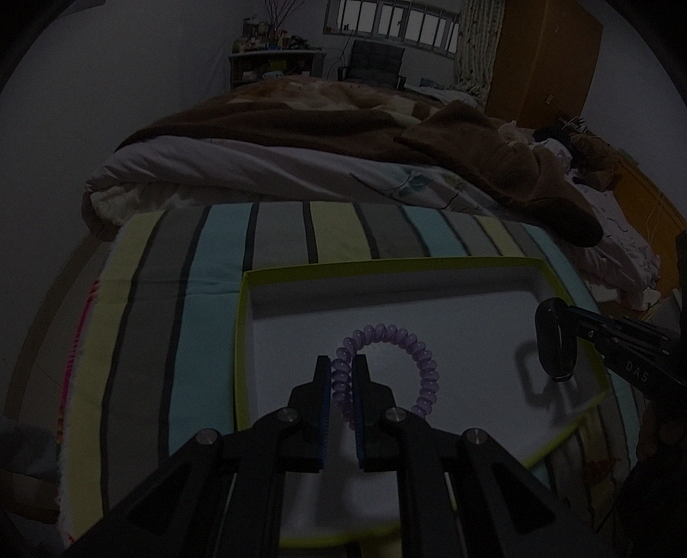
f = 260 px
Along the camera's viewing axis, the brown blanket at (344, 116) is 52.0 centimeters out.
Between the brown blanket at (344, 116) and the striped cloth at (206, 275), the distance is 53.8 centimeters.
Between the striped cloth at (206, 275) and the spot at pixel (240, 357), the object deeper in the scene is the striped cloth at (206, 275).
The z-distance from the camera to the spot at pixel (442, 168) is 45.8 centimeters.
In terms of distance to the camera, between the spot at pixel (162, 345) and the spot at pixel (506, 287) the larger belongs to the spot at pixel (506, 287).
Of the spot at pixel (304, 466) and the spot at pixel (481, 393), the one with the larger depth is the spot at pixel (481, 393).
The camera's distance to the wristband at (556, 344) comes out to 13.6 centimeters.
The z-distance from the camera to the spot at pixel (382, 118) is 55.5 centimeters.
